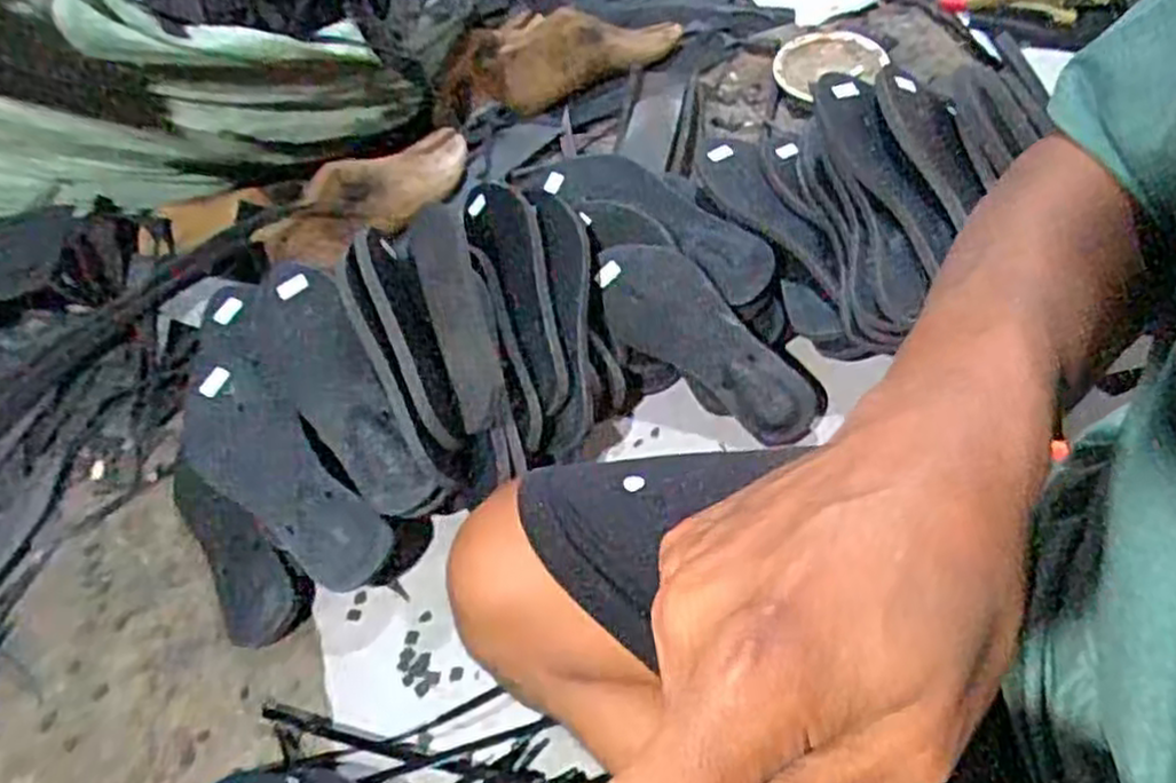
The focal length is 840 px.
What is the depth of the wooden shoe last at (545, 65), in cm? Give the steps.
Edges: (434, 110), (683, 28)
Physical size ≈ 31.5 cm
Apparent size = √((683 − 434)² + (110 − 28)²) = 262 px
Distance = focal length × physical size / apparent size = 840 × 31.5 / 262 = 101.0 cm
